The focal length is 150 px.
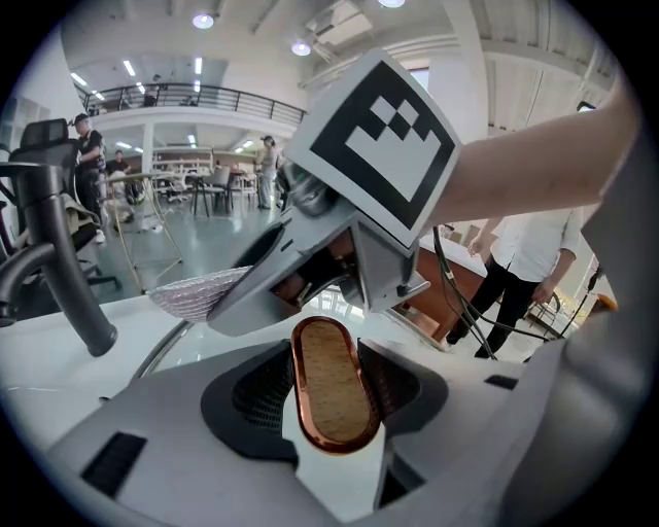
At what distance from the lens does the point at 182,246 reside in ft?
3.769

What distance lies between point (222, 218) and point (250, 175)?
3.020ft

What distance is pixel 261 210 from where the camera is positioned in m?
2.848

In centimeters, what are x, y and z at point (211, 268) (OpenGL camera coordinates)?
(-83.0, -6.4, -99.1)

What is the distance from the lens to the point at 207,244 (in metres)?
1.285

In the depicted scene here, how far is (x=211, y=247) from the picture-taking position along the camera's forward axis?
1249 mm

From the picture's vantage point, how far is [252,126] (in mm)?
3822

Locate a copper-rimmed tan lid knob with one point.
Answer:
(332, 383)

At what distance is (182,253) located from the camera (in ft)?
3.450

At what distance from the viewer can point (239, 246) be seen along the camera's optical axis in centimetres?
137.6

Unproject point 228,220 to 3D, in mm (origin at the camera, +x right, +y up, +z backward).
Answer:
(-1388, 557, -1986)

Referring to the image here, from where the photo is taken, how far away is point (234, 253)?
4.061 feet
